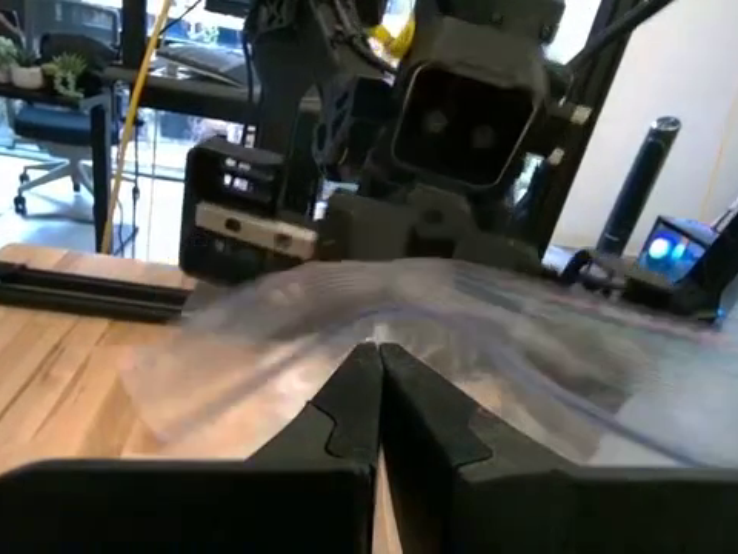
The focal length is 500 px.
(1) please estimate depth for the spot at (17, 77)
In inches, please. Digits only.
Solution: 61.9
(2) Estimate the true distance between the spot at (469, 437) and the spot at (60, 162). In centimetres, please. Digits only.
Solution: 335.5
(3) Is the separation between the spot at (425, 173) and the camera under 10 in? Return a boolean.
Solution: True
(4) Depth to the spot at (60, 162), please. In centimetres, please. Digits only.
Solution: 279.3
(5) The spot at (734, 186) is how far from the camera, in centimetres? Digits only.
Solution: 284.6
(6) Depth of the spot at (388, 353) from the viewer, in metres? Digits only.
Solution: 0.099
